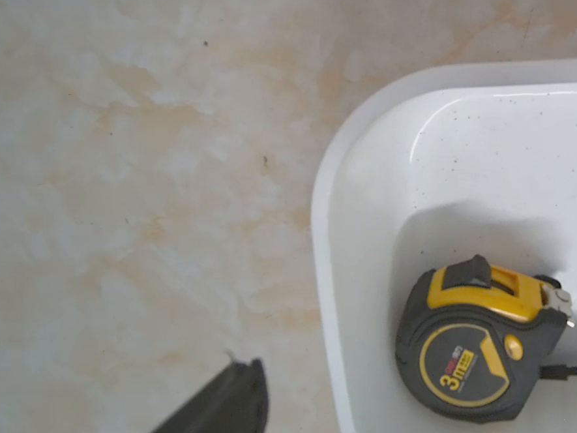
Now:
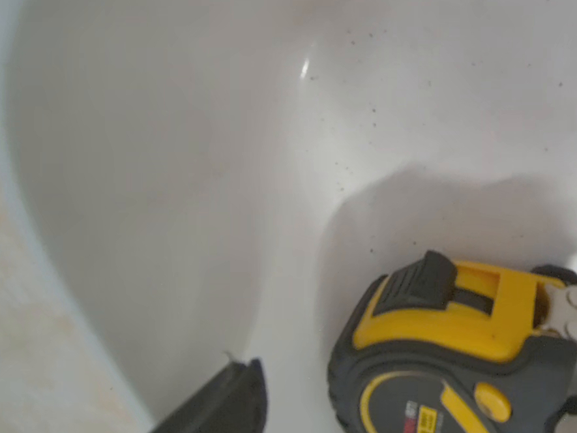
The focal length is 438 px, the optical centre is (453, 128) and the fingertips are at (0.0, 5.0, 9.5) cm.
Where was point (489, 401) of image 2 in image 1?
[512, 346]
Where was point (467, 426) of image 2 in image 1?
[491, 364]
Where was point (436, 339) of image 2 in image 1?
[486, 305]
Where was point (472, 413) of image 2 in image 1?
[498, 354]
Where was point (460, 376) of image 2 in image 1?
[497, 329]
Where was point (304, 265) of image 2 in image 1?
[380, 254]
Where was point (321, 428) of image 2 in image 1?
[383, 367]
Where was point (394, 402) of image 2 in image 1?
[446, 346]
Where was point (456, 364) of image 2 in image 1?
[497, 321]
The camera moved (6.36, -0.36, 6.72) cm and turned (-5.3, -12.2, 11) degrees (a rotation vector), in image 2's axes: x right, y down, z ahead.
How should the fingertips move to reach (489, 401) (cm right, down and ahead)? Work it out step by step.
Match in image 1: (512, 346)
Lens distortion: small
Corrected for the turn = (512, 346) rotated by (5.3, 12.2, -11) degrees = (645, 285)
Disparity in x = 645 - 489 = 156 px
Pixels from centre = 645 - 453 = 192 px
Depth = (focal length * move right - pixels from centre * move ahead) / disparity = (438 * 6.36 - 192 * 6.72) / 156 = (2785.68 - 1290.24) / 156 = 1495.44 / 156 = 9.6 cm
Right of the camera ~ 0.8 cm
Down from the camera ~ 5.6 cm
Offset = (right, down, depth) - fingertips = (0.8, 5.6, 9.6) - (0.0, 5.0, 9.5) = (0.8, 0.6, 0.1) cm
Between the fingers? yes
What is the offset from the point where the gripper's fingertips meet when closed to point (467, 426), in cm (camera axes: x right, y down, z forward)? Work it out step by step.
Match in image 1: (491, 364)
Lens distortion: small
Corrected for the turn = (491, 364) rotated by (5.3, 12.2, -11) degrees = (626, 304)
Disparity in x = 626 - 467 = 159 px
Pixels from centre = 626 - 453 = 173 px
Depth = (focal length * move right - pixels from centre * move ahead) / disparity = (438 * 6.36 - 173 * 6.72) / 159 = (2785.68 - 1162.56) / 159 = 1623.12 / 159 = 10.2 cm
Right of the camera ~ 0.3 cm
Down from the camera ~ 6.4 cm
Offset = (right, down, depth) - fingertips = (0.3, 6.4, 10.2) - (0.0, 5.0, 9.5) = (0.3, 1.4, 0.7) cm
Between the fingers? maybe
